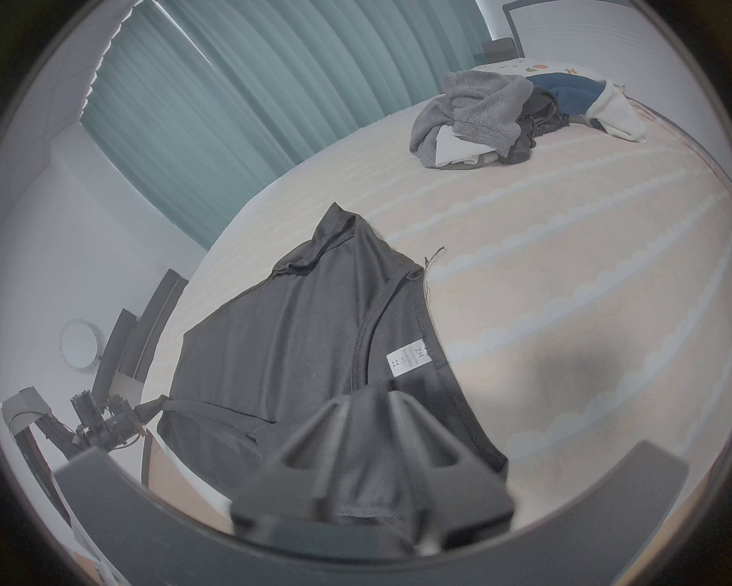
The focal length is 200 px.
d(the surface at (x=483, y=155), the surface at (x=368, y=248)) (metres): 0.229
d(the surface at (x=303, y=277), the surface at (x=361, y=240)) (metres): 0.102
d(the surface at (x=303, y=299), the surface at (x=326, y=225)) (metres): 0.132
